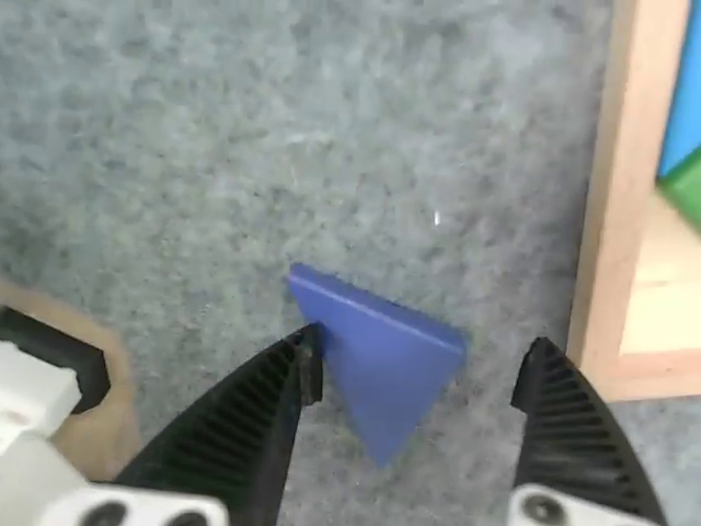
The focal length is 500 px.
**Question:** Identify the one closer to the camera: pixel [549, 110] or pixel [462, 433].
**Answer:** pixel [549, 110]

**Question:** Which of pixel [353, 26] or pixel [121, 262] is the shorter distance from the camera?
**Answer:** pixel [353, 26]

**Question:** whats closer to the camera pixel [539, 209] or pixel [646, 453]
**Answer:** pixel [539, 209]

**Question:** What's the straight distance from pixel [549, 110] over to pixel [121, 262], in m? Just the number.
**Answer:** 0.104

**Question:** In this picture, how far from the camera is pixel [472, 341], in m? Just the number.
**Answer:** 0.136

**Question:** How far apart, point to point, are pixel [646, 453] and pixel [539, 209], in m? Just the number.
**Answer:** 0.097

